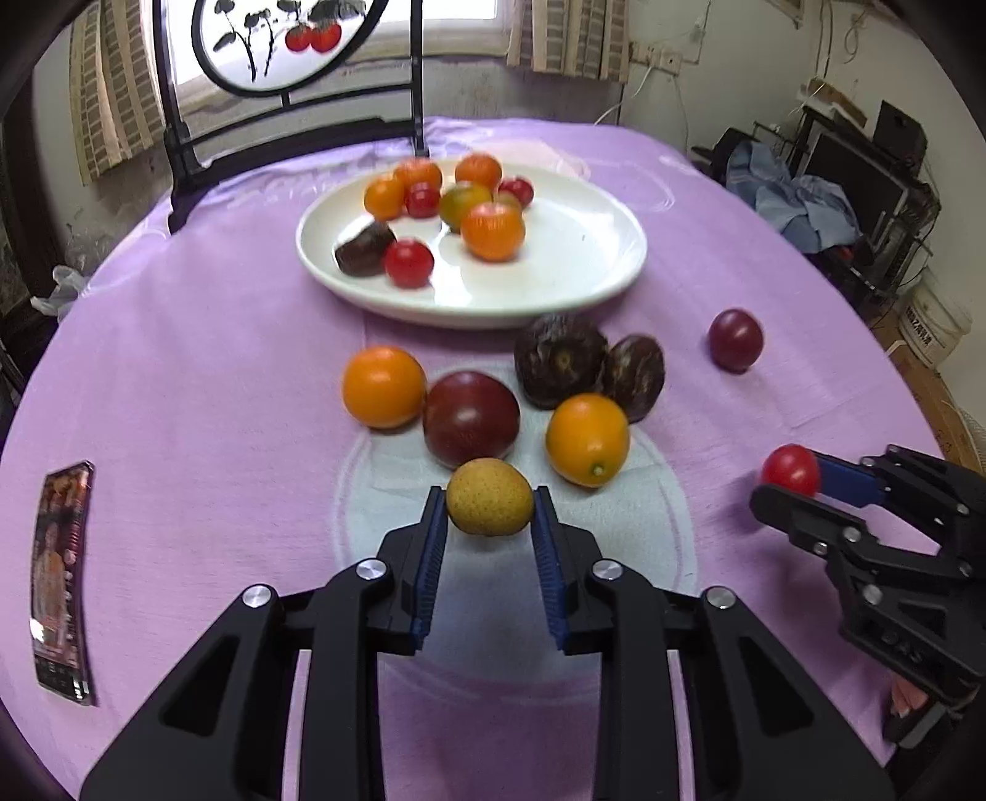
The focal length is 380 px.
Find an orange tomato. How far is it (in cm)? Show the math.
Location: (385, 385)
Edge pixels: (384, 346), (384, 428)
Size in the image = 428 − 346 = 82 px
True size ≈ 3.7 cm
Depth = focal length × true size ÷ size in the image = 380 × 3.7 ÷ 82 = 17.1 cm
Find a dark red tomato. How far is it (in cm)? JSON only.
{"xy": [408, 262], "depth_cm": 21.3}
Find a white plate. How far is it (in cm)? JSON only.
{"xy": [583, 251], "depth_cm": 27.0}
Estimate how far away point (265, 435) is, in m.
0.17
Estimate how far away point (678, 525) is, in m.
0.15
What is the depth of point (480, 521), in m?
0.11
